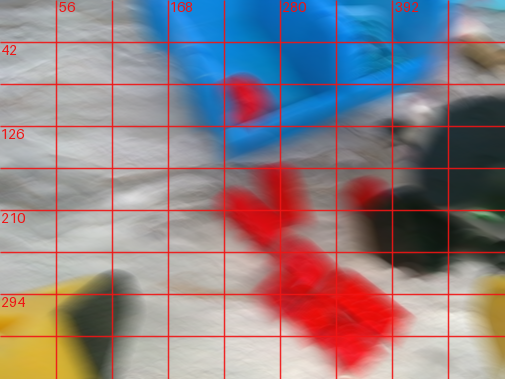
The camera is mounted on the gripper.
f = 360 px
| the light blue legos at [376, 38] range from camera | 47.5 centimetres |
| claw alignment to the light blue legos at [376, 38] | 10.1 centimetres to the right, 1.5 centimetres up |
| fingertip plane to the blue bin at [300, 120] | 28.0 centimetres |
